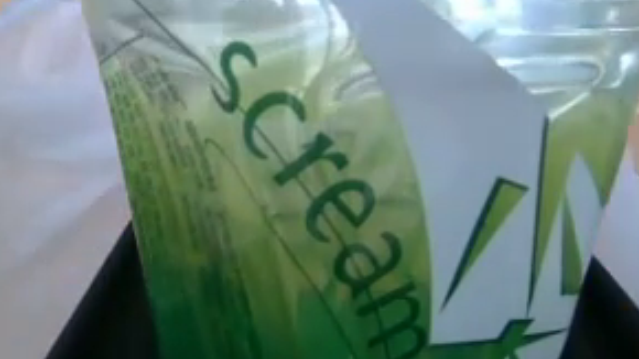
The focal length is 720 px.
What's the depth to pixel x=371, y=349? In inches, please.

It's about 3.0 inches away.

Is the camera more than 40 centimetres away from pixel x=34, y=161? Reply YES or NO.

NO

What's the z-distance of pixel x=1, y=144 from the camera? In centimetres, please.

Somewhere near 17.8 centimetres.

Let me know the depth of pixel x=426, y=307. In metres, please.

Pixel x=426, y=307 sits about 0.075 metres away.

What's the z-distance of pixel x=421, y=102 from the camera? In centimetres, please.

Roughly 7.0 centimetres from the viewpoint.

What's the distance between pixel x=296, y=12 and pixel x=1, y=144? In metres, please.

~0.134 metres

